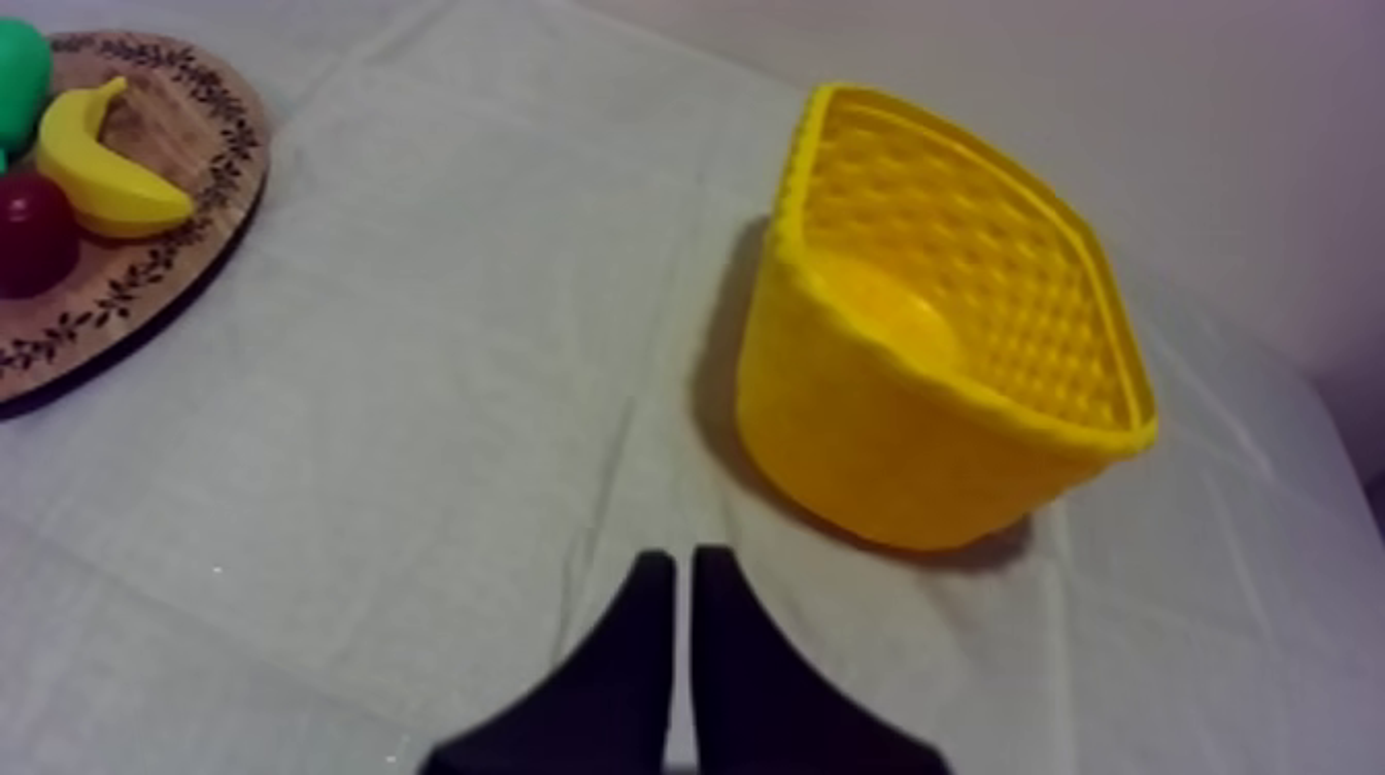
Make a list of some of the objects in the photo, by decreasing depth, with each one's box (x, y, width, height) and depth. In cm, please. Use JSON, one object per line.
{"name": "yellow plastic basket", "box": [736, 85, 422, 463], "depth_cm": 44.2}
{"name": "round wooden tray", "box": [0, 31, 268, 385], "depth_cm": 33.8}
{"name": "yellow toy banana", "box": [37, 76, 157, 163], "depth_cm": 26.2}

